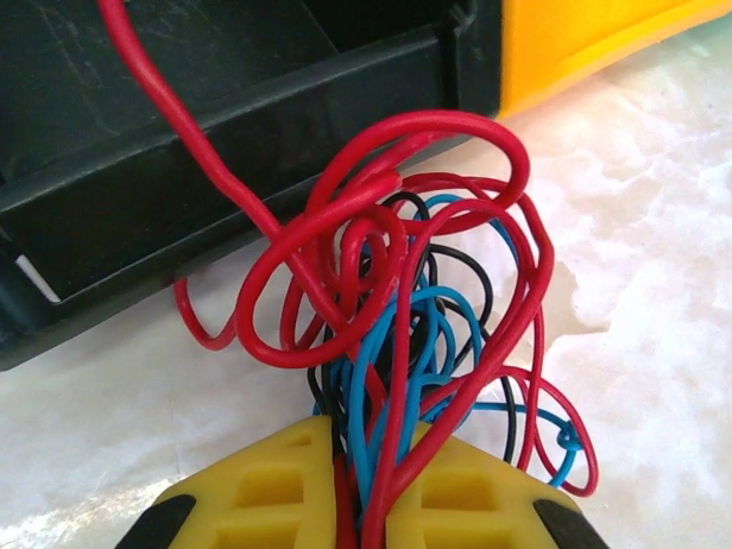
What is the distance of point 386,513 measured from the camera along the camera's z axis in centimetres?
6.0

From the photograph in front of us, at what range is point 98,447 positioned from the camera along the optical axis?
0.101 m

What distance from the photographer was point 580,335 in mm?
137

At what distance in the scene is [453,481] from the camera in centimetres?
7.1

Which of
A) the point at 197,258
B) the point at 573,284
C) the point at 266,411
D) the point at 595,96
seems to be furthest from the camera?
the point at 595,96

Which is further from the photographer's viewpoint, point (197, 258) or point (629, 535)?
point (629, 535)

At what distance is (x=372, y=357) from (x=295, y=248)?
0.022 m

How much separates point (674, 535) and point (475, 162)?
11.8 centimetres

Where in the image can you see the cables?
(391, 296)

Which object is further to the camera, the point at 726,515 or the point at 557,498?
the point at 726,515

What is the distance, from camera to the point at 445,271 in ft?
0.438

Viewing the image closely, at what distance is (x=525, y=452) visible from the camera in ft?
0.343

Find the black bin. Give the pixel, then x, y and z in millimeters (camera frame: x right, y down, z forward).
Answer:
[165, 166], at (-34, -18, 78)

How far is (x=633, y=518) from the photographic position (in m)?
0.123

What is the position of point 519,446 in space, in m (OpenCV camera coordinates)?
(0.040, 0.045, 0.122)

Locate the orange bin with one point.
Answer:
(581,36)

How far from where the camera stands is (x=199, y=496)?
6.3 cm

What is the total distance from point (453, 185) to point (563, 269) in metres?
0.060

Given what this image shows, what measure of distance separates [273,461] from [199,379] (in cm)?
4.5

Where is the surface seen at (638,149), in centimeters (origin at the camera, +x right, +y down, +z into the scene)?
(9.7, -4.4, 16.6)
